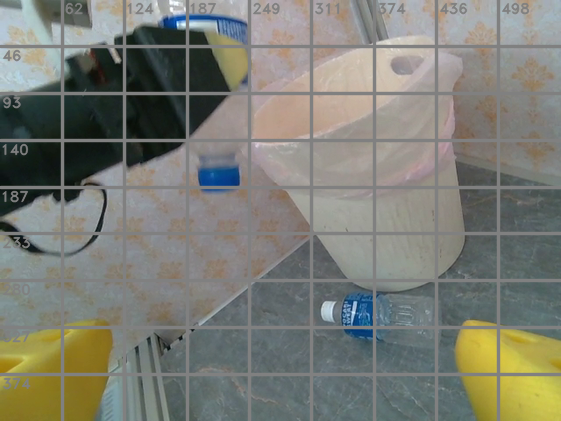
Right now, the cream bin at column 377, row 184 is 31.7 cm from the gripper tips.
